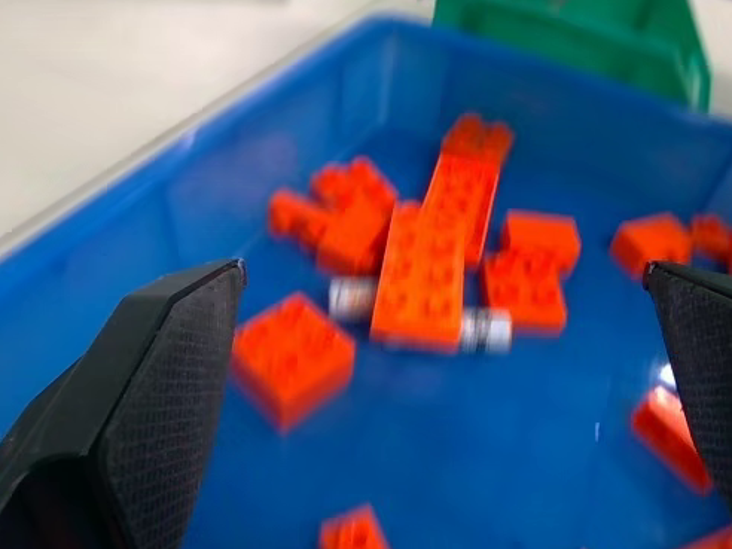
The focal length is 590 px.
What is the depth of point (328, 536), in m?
0.16
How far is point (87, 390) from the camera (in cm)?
6.2
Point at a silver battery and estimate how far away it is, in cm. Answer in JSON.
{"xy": [487, 328], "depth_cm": 21.6}
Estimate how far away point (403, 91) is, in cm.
32.3
